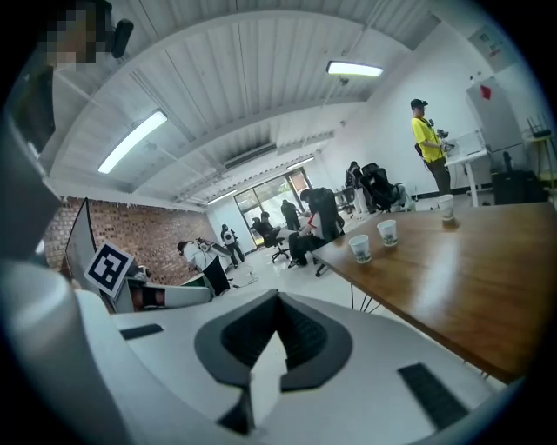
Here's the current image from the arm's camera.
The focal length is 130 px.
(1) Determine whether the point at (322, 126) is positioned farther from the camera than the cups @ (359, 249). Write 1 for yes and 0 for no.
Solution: 1
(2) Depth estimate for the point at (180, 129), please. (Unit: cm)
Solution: 157.4
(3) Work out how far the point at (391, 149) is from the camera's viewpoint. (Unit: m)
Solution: 2.428
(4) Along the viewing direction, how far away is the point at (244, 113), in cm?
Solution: 194.2
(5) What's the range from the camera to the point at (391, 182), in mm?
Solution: 2839
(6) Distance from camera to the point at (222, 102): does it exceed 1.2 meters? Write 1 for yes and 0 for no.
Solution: 1
